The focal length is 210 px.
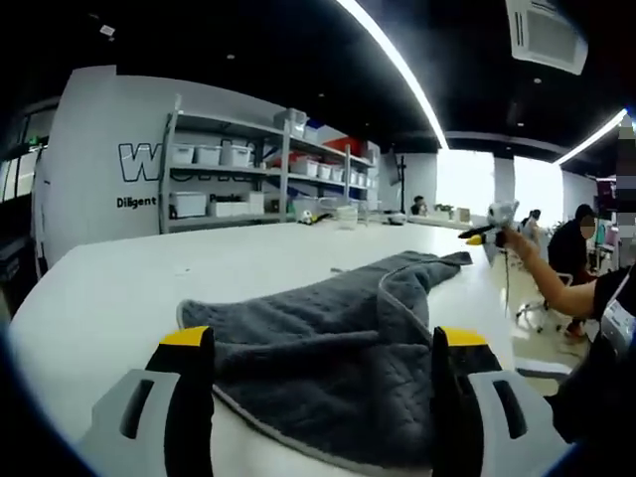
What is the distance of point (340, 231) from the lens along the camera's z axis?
3.799 ft

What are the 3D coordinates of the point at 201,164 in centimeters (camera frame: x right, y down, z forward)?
(-125.9, -76.1, 184.5)

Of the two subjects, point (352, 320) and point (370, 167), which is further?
point (370, 167)

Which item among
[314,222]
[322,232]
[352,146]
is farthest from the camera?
[352,146]

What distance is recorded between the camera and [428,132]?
167.40 inches

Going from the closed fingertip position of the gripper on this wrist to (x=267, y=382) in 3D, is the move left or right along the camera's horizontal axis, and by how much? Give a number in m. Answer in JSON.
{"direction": "left", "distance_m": 0.044}

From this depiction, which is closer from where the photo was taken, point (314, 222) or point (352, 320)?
point (352, 320)

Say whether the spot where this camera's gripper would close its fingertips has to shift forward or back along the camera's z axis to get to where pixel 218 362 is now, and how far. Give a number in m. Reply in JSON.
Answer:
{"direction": "forward", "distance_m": 0.031}

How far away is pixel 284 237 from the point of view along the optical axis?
0.894 m

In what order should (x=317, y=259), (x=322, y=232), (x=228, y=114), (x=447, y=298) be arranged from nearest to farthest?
1. (x=447, y=298)
2. (x=317, y=259)
3. (x=322, y=232)
4. (x=228, y=114)

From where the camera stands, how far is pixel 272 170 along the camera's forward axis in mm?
2541

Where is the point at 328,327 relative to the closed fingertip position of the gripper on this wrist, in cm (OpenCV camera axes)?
(1.0, 5.9, 11.6)

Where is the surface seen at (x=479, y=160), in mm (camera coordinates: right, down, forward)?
(4238, -2078, 4237)

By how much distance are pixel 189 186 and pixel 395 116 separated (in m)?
3.925

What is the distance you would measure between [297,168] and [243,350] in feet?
10.790

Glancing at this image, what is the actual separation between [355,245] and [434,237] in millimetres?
623

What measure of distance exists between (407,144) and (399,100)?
8.384 feet

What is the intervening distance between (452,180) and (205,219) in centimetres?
578.7

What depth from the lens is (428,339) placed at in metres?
0.176

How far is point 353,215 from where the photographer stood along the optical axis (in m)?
1.224

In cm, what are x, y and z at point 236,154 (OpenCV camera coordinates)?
(-96.2, -92.8, 209.2)

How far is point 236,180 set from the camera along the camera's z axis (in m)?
2.781

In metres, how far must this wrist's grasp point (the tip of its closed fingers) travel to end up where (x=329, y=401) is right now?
0.083

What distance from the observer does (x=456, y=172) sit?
15.609ft

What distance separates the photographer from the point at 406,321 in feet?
0.650

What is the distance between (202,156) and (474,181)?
235.27 inches

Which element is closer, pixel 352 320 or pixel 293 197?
pixel 352 320
